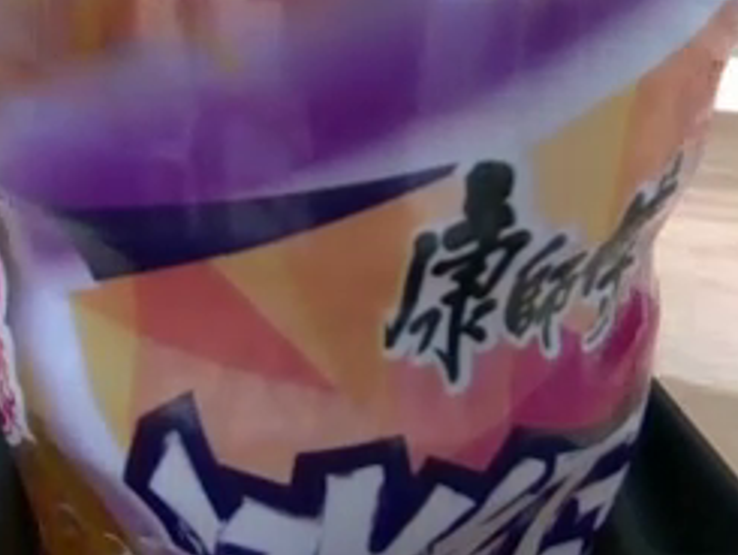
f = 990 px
**Question:** Looking at this photo, what's the depth of point 429,399? Answer in a sentence.
**Answer:** Point 429,399 lies at roughly 0.070 m from the camera.

**Question:** what depth is the bottle seen at 353,275 at
Answer in a sentence.
**Answer:** The z-distance from the camera to the bottle seen at 353,275 is 0.064 m.

**Question:** Tell me how far into the scene point 414,372 sits, measured from the camera. Answer in a sentence.
**Answer:** The distance between the lens and point 414,372 is 0.069 m.

**Question:** the depth at point 260,327? Answer in a sentence.
**Answer:** Relative to the camera, point 260,327 sits at a depth of 0.065 m.

**Question:** Can you estimate how far the bottle seen at 353,275 is from point 414,372? Answer in a sentence.
**Answer:** The estimated distance from the bottle seen at 353,275 to point 414,372 is 0.009 m.

**Question:** Distance between point 429,399 and point 227,324 please
Answer in a sentence.
**Answer:** The straight-line distance between point 429,399 and point 227,324 is 0.015 m.

**Question:** Need depth of point 369,272 from the camera. Answer in a sentence.
**Answer:** From the viewpoint of this photo, point 369,272 is 0.064 m away.

